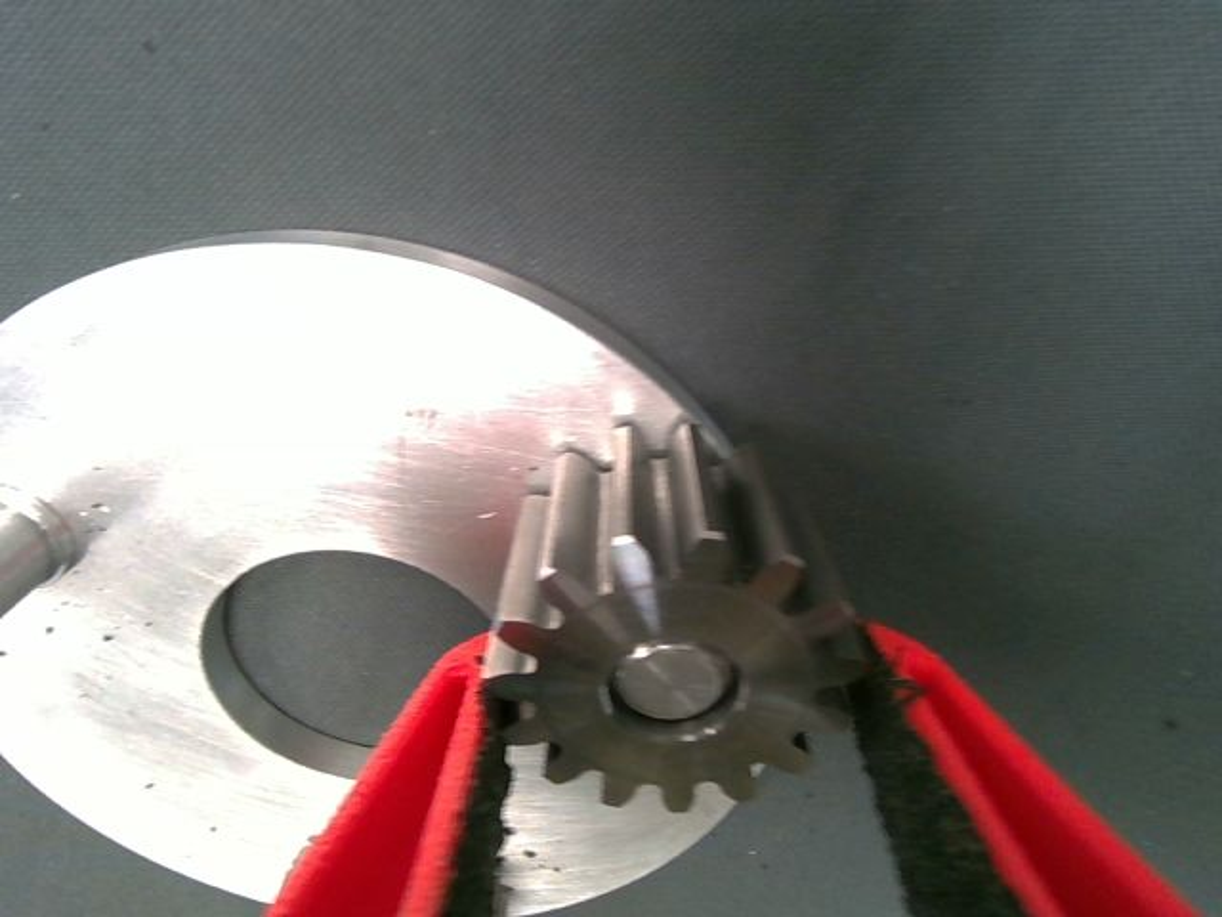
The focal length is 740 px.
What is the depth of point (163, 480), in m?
0.105
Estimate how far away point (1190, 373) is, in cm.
10.6
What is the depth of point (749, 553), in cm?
7.9
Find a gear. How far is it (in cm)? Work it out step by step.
Location: (684, 669)
Endpoints: (507, 577), (858, 669)
Apparent span = sqrt((858 - 507)**2 + (669 - 577)**2) = 363 px
True span ~ 4.0 cm
Distance = focal length * true span / apparent span = 740 * 4.0 / 363 = 8.2 cm
